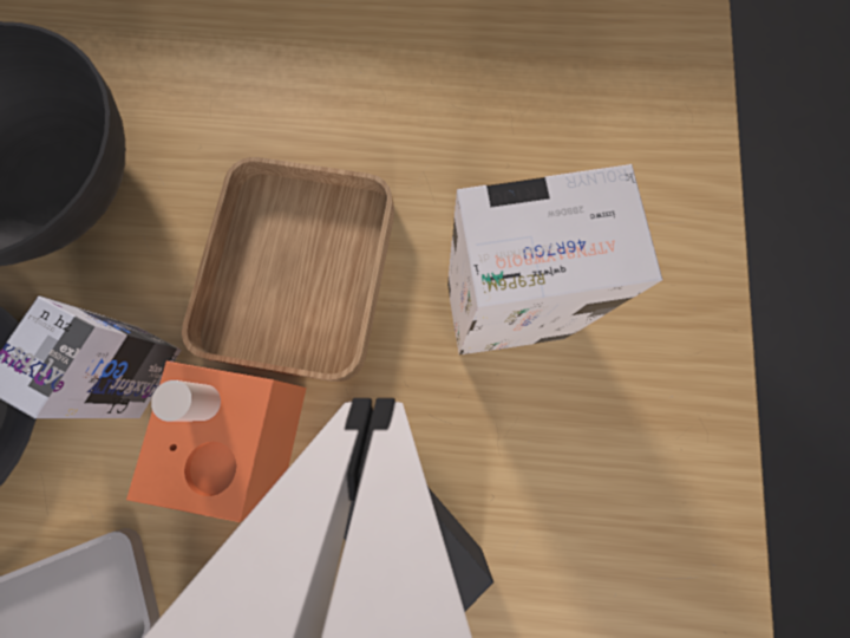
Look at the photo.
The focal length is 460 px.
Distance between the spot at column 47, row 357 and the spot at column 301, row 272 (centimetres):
16.6
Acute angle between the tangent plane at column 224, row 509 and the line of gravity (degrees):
90
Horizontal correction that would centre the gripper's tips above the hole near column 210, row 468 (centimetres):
11.5
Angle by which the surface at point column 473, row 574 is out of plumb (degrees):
90
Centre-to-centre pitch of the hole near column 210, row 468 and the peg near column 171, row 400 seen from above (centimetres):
3.8
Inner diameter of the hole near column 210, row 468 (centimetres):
3.0
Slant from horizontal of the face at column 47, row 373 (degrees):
0
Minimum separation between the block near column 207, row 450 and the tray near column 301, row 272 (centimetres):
0.8
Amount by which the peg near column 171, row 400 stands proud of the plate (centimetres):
3.4
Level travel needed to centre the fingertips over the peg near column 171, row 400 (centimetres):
11.9
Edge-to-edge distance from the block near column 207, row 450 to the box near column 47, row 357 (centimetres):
3.6
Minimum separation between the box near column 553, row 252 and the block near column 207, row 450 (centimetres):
11.8
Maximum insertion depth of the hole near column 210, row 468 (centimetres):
0.7
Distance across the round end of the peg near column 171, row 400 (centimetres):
2.1
